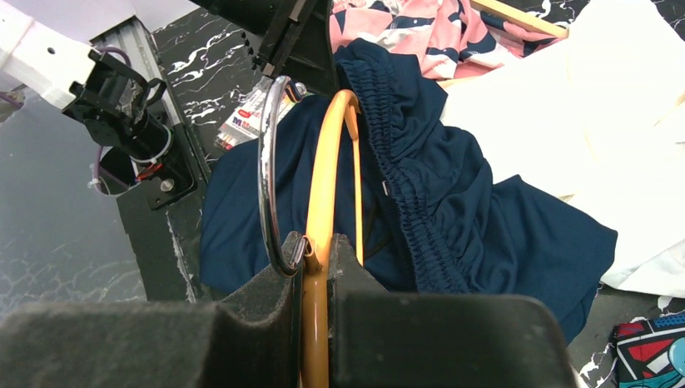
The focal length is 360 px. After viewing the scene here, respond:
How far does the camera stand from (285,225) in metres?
0.40

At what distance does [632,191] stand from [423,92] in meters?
0.21

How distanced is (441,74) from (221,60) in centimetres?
35.3

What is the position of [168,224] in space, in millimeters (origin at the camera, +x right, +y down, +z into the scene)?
(-227, 40, 465)

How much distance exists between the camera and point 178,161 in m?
0.50

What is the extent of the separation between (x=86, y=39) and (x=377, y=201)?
2.193 ft

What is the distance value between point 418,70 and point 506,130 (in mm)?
108

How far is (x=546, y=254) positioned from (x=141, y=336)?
0.32 m

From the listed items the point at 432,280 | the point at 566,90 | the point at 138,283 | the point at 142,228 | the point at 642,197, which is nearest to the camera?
the point at 432,280

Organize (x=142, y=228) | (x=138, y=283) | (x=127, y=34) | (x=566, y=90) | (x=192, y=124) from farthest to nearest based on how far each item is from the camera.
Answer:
(x=127, y=34), (x=192, y=124), (x=142, y=228), (x=138, y=283), (x=566, y=90)

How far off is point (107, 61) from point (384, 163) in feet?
1.09

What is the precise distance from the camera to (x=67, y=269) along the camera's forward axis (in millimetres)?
465

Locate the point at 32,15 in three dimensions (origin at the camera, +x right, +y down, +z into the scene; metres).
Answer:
(-0.522, -0.300, 0.600)

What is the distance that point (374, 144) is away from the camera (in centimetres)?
32.5

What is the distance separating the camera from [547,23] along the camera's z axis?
1.442 feet

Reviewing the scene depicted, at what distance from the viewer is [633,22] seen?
0.44m

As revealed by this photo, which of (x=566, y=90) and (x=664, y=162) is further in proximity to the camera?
(x=566, y=90)

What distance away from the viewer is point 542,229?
300mm

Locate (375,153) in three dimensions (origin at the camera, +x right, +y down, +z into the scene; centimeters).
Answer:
(2.9, -3.5, 31.7)

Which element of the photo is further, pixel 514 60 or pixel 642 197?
pixel 514 60

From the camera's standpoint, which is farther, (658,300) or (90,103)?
(90,103)

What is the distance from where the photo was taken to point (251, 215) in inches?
16.19

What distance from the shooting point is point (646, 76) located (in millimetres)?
331
